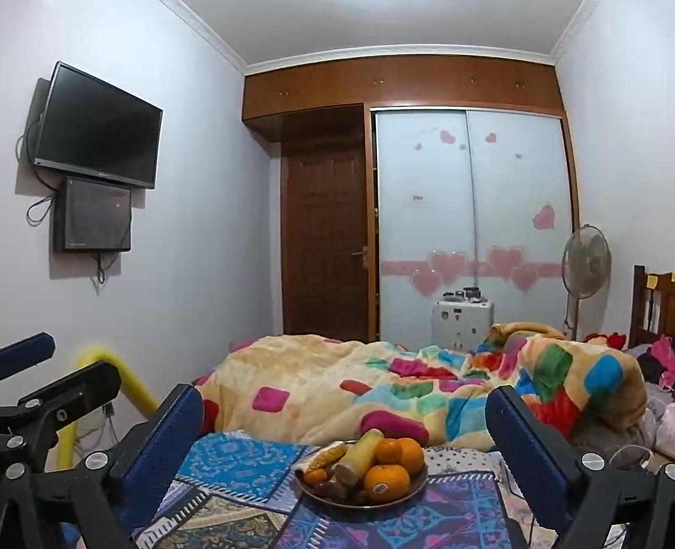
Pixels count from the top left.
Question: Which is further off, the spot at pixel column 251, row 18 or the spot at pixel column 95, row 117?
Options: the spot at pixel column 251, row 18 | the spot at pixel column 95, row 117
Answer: the spot at pixel column 251, row 18

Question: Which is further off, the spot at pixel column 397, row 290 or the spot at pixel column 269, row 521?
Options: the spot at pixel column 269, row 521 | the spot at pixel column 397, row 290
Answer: the spot at pixel column 397, row 290

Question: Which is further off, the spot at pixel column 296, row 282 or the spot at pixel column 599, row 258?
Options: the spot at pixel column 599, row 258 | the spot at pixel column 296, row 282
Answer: the spot at pixel column 296, row 282

